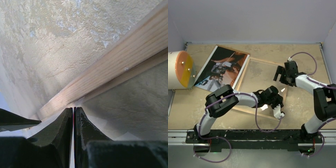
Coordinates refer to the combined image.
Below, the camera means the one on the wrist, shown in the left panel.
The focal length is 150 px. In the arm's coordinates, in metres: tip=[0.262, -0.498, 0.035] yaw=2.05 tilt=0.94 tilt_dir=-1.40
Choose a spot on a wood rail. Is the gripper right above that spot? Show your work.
Wood rail: pixel (127, 66)
Where the gripper would land: (85, 105)
Gap right in the picture ≈ 0.043 m
Gap up in the picture ≈ 0.060 m
Picture right, in the arm's axes = (cos(yaw), sin(yaw)) = (cos(2.05), sin(2.05)) = (-0.461, 0.887)
Picture up, in the arm's axes = (-sin(yaw), cos(yaw)) = (-0.887, -0.461)
Move = gap right * picture right + gap up * picture up = 0.043 * (-0.461, 0.887) + 0.060 * (-0.887, -0.461) = (-0.073, 0.010) m
New position = tip + move = (0.262, -0.498) + (-0.073, 0.010) = (0.189, -0.488) m
Length of the move = sqrt((-0.073)^2 + 0.010^2) = 0.074 m
Lined up (within 0.02 m)? 0.074 >= 0.02, so no
